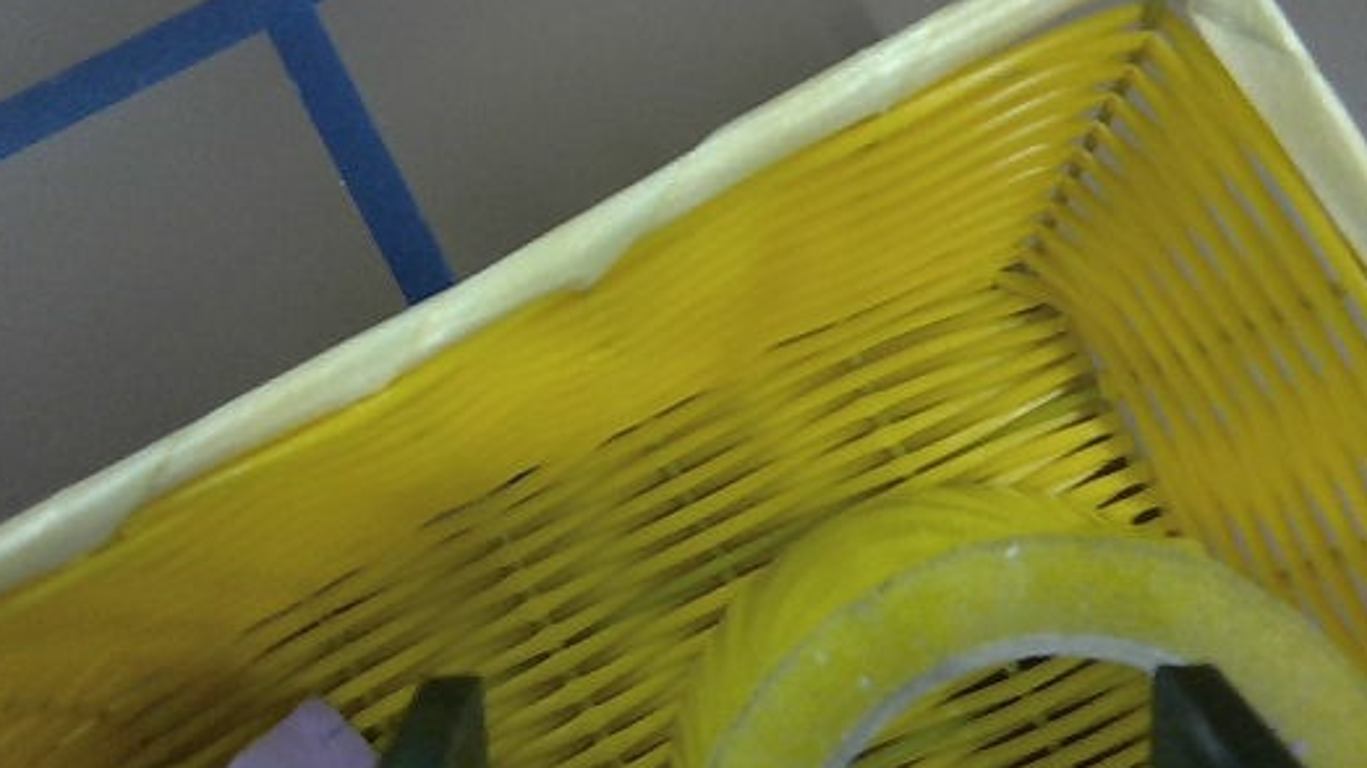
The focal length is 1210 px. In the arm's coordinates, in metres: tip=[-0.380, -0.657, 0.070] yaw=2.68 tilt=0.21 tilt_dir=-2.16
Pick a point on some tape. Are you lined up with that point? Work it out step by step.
Tape: pixel (916, 594)
Going straight down, the gripper lands at: (810, 707)
Gap right in the image ≈ 0.015 m
Gap up in the image ≈ 0.015 m
Image right, in the arm's axes = (cos(yaw), sin(yaw)) = (cos(2.68), sin(2.68)) = (-0.895, 0.445)
Image up, in the arm's axes = (-sin(yaw), cos(yaw)) = (-0.445, -0.895)
Move = gap right × image right + gap up × image up = 0.015 × (-0.895, 0.445) + 0.015 × (-0.445, -0.895) = (-0.020, -0.007) m
Target = tip + move = (-0.380, -0.657) + (-0.020, -0.007) = (-0.400, -0.664) m
Length of the move = √((-0.020)² + (-0.007)²) = 0.021 m
Lined up (within 0.02 m)? 0.021 ≥ 0.02, so no
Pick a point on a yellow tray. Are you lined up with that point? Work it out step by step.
Yellow tray: pixel (1072, 249)
Going straight down, the gripper lands at: (810, 707)
Gap right in the image ≈ 0.052 m
Gap up in the image ≈ 0.068 m
Image right, in the arm's axes = (cos(yaw), sin(yaw)) = (cos(2.68), sin(2.68)) = (-0.895, 0.445)
Image up, in the arm's axes = (-sin(yaw), cos(yaw)) = (-0.445, -0.895)
Move = gap right × image right + gap up × image up = 0.052 × (-0.895, 0.445) + 0.068 × (-0.445, -0.895) = (-0.077, -0.038) m
Target = tip + move = (-0.380, -0.657) + (-0.077, -0.038) = (-0.457, -0.695) m
Length of the move = √((-0.077)² + (-0.038)²) = 0.086 m
Lined up (within 0.02 m)? 0.086 ≥ 0.02, so no
